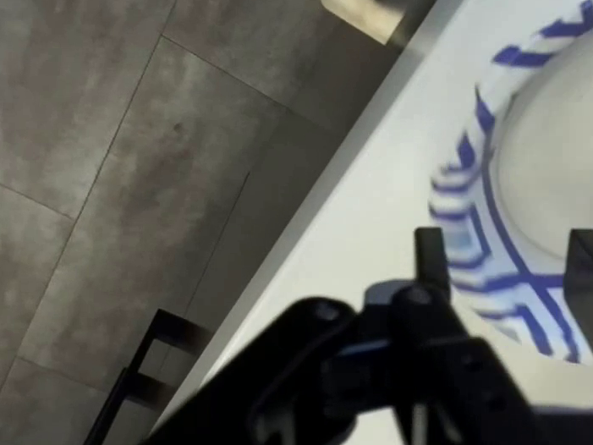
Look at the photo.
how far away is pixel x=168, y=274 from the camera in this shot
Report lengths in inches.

Roughly 54.3 inches

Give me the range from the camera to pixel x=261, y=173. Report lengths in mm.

Roughly 1213 millimeters

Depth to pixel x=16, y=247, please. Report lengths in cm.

Roughly 139.5 centimeters

